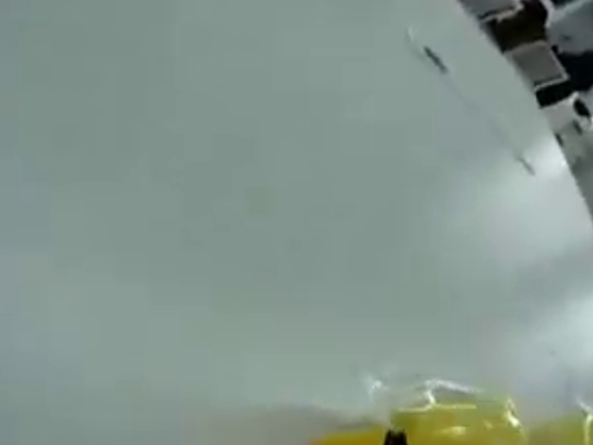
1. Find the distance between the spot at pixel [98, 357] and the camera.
The spot at pixel [98, 357] lies at roughly 10.4cm from the camera.
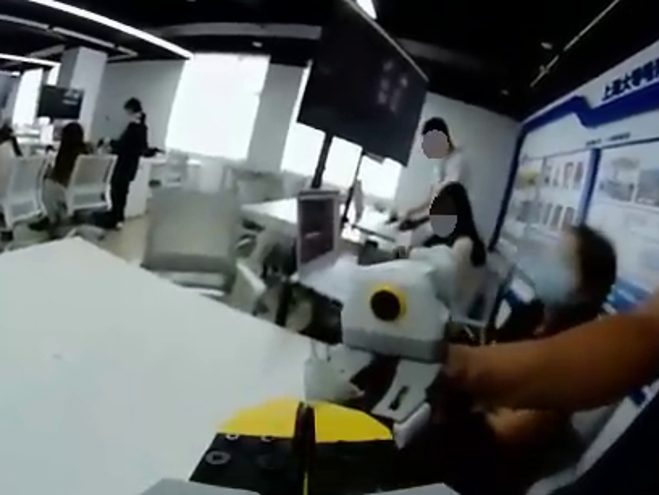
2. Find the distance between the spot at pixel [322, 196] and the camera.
The spot at pixel [322, 196] lies at roughly 103.4cm from the camera.
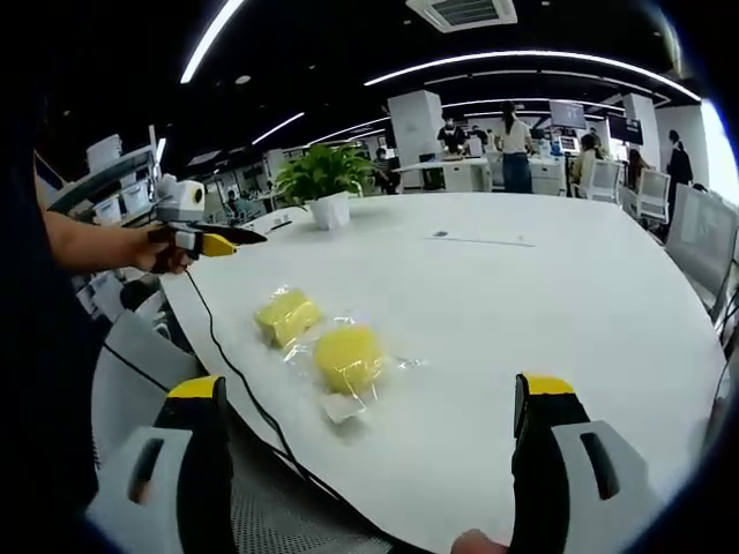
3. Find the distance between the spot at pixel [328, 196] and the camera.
The spot at pixel [328, 196] lies at roughly 83.0cm from the camera.
